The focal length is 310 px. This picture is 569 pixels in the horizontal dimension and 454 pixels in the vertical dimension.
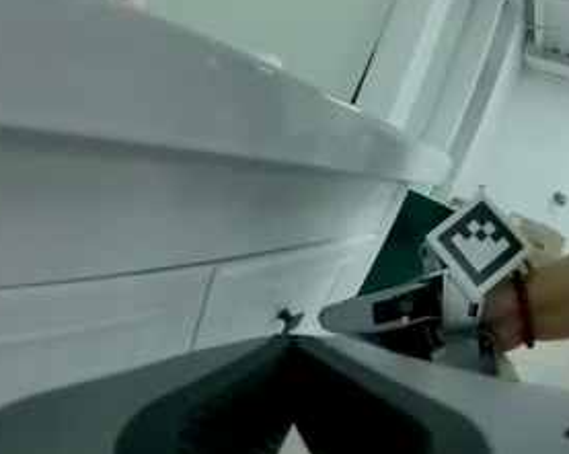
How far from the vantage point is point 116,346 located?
208 mm

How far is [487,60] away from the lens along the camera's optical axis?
2.288m

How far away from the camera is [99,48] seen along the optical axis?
8.1 cm

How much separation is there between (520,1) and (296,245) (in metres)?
3.466

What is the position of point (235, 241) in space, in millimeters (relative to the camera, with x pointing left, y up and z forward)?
(38, -11, 237)

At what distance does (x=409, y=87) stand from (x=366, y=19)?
1.231ft

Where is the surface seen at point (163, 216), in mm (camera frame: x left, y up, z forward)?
(72, 5, 179)

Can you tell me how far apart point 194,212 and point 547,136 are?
13.949 ft

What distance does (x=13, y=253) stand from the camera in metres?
0.125

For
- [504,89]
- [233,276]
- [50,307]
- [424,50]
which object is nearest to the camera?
[50,307]

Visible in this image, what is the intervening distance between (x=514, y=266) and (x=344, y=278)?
27.3 cm

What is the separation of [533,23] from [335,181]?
3.904 metres

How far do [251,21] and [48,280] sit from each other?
925 millimetres

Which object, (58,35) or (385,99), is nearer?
(58,35)

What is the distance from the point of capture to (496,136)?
3.173 metres

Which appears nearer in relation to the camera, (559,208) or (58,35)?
(58,35)

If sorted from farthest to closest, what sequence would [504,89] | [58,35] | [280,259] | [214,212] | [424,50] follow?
[504,89]
[424,50]
[280,259]
[214,212]
[58,35]

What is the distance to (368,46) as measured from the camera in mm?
1233

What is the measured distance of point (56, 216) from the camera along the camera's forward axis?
0.132m

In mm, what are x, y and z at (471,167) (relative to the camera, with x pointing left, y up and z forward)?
(-1957, 588, 2883)

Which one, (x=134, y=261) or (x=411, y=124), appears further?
(x=411, y=124)

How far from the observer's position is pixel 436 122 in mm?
1997

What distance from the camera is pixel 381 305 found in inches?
10.18
